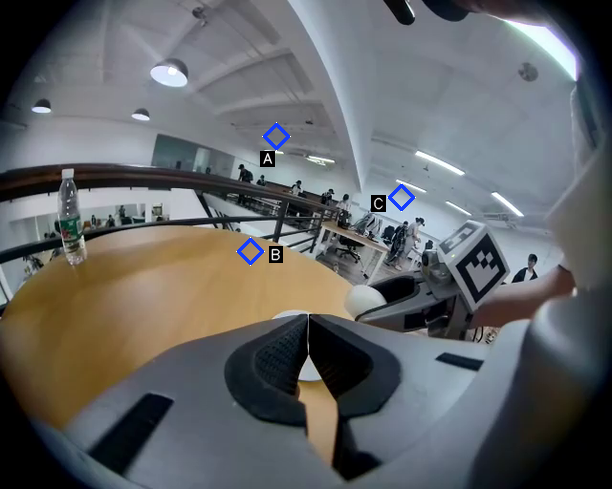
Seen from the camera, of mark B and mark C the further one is mark C.
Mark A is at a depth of 16.8 ft.
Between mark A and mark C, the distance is 18.7 ft.
